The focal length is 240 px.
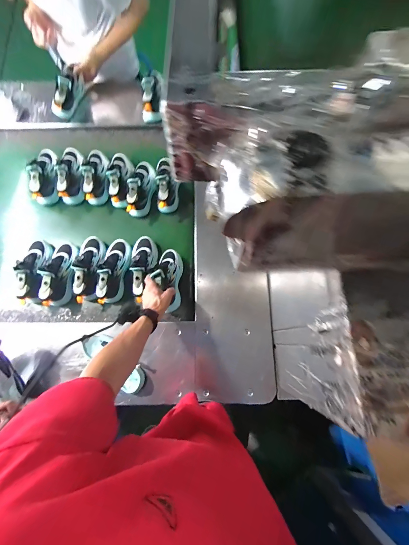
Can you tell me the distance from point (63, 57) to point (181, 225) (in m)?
0.88

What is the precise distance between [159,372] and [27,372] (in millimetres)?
410

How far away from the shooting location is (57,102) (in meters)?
0.90

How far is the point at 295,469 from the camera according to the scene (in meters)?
1.34

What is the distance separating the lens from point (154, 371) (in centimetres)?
73.8

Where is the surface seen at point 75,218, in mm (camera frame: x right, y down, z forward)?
(-496, -209, 938)

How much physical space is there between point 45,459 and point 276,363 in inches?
26.36

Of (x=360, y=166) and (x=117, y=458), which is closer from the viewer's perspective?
(x=360, y=166)

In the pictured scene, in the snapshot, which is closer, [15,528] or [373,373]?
[15,528]

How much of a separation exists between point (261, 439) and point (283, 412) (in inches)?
7.76

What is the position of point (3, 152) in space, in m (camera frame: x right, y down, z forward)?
(-0.791, -0.473, 0.962)

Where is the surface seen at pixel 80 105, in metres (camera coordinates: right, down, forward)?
(-0.514, -0.690, 1.012)

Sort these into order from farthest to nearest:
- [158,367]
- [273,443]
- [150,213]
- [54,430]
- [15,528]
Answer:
1. [273,443]
2. [150,213]
3. [158,367]
4. [54,430]
5. [15,528]

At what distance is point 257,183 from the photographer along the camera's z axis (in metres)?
0.19

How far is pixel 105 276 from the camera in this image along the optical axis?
745mm

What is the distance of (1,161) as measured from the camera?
965 millimetres

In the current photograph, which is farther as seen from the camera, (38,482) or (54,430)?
(54,430)

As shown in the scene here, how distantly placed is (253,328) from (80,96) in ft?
3.71

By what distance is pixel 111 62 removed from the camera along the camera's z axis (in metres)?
1.02

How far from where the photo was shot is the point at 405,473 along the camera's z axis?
940mm

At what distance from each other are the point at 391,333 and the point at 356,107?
0.34 metres

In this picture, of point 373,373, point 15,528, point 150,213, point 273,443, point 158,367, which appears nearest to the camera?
point 15,528

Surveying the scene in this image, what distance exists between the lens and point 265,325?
2.509ft
